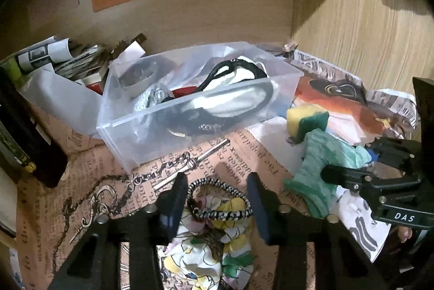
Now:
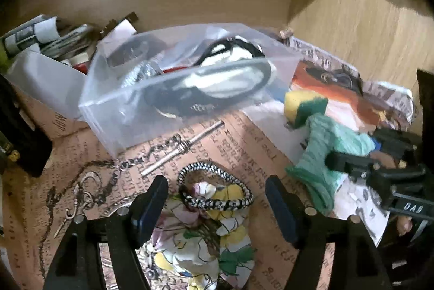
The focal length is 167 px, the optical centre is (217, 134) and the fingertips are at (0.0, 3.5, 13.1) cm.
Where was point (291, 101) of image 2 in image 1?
[292, 117]
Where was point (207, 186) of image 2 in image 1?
[213, 199]
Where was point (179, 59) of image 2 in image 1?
[187, 78]
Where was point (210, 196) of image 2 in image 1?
[215, 208]
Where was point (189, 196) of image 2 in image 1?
[196, 208]
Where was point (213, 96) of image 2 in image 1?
[219, 116]
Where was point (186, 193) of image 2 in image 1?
[194, 205]
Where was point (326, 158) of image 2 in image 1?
[322, 172]
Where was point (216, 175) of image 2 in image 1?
[222, 189]
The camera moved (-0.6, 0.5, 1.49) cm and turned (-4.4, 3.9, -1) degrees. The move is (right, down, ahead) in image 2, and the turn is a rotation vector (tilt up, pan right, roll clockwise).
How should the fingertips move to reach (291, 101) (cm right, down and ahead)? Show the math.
Same point in image 1: (292, 117)
Lens distortion: small
Corrected for the turn = (292, 117) rotated by (4.4, -3.9, 1) degrees = (280, 106)
Shift in x = 280 - 291 = -11 px
Pixels from centre = 280 - 217 = 63 px
Depth = (focal length * move right - pixels from centre * move ahead) / shift = (167 * (-0.6) - 63 * 1.49) / (-11) = (-100.2 - 93.87) / (-11) = -194.07 / (-11) = 17.6 cm
Right of the camera ~ 8.5 cm
Down from the camera ~ -3.8 cm
From the fingertips = (right, down, depth) - fingertips = (8.5, -3.8, 17.6) - (0.0, 3.5, 13.1) = (8.5, -7.3, 4.5) cm
Between the fingers? no
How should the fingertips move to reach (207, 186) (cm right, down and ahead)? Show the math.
Same point in image 1: (213, 199)
Lens distortion: small
Corrected for the turn = (213, 199) rotated by (4.4, -3.9, 1) degrees = (201, 185)
Shift in x = 201 - 207 = -6 px, too small to triangulate
Depth ~ 12.2 cm
Right of the camera ~ -0.7 cm
Down from the camera ~ 4.0 cm
From the fingertips = (right, down, depth) - fingertips = (-0.7, 4.0, 12.2) - (0.0, 3.5, 13.1) = (-0.7, 0.5, -0.9) cm
Between the fingers? yes
